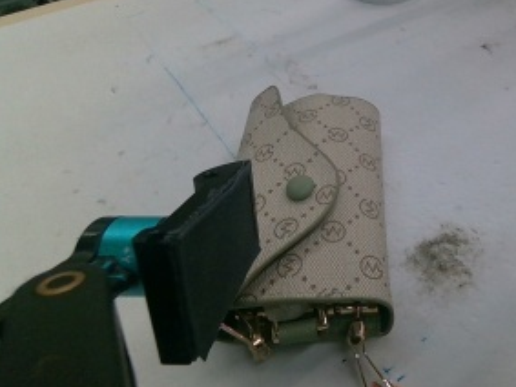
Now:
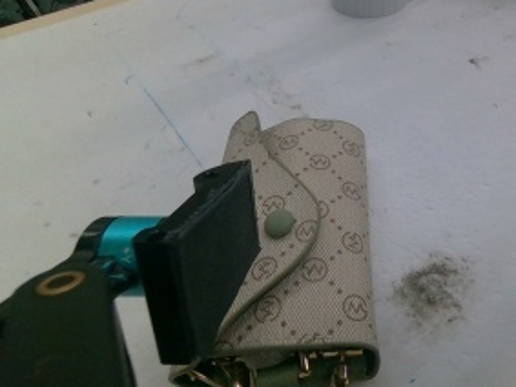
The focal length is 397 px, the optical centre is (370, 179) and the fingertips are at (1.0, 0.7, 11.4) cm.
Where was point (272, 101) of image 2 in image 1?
[289, 81]
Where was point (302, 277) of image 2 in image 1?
[321, 238]
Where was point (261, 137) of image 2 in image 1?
[282, 110]
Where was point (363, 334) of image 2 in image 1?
[379, 291]
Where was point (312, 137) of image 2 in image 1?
[330, 112]
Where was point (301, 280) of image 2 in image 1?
[321, 240]
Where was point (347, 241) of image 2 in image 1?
[364, 208]
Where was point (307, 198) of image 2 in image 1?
[326, 165]
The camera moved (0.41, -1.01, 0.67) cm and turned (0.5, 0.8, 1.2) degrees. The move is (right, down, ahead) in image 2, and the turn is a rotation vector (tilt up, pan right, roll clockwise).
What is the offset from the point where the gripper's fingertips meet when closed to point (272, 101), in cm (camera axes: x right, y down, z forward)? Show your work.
Match in image 1: (289, 81)
Lens distortion: small
Corrected for the turn = (289, 81) rotated by (-0.5, -0.8, -1.2) degrees = (281, 86)
Disparity in y = 86 − 101 = -15 px
Pixels from centre = 86 − 179 = -93 px
Depth = (focal length × move down − pixels from centre × move ahead) / disparity = (397 × (-1.01) − (-93) × 0.67) / (-15) = (-400.97 − (-62.31)) / (-15) = -338.66 / (-15) = 22.6 cm
Right of the camera = (x − centre x) × depth / focal length = (272 − 370) × 22.6 / 397 = -5.6 cm
Down from the camera = (y − centre y) × depth / focal length = (101 − 179) × 22.6 / 397 = -4.4 cm
Offset = (right, down, depth) − fingertips = (-5.6, -4.4, 22.6) − (1.0, 0.7, 11.4) = (-6.6, -5.1, 11.2) cm
Is that point where the fingertips would close? no
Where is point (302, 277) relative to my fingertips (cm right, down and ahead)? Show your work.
Match in image 1: (321, 238)
Lens distortion: small
Corrected for the turn = (321, 238) rotated by (-0.5, -0.8, -1.2) degrees = (317, 243)
Disparity in y = 243 − 277 = -34 px
Pixels from centre = 243 − 179 = 64 px
Depth = (focal length × move down − pixels from centre × move ahead) / disparity = (397 × (-1.01) − 64 × 0.67) / (-34) = (-400.97 − 42.88) / (-34) = -443.85 / (-34) = 13.1 cm
Right of the camera = (x − centre x) × depth / focal length = (302 − 370) × 13.1 / 397 = -2.2 cm
Down from the camera = (y − centre y) × depth / focal length = (277 − 179) × 13.1 / 397 = 3.2 cm
Offset = (right, down, depth) − fingertips = (-2.2, 3.2, 13.1) − (1.0, 0.7, 11.4) = (-3.2, 2.5, 1.7) cm
Is that point where the fingertips would close? no
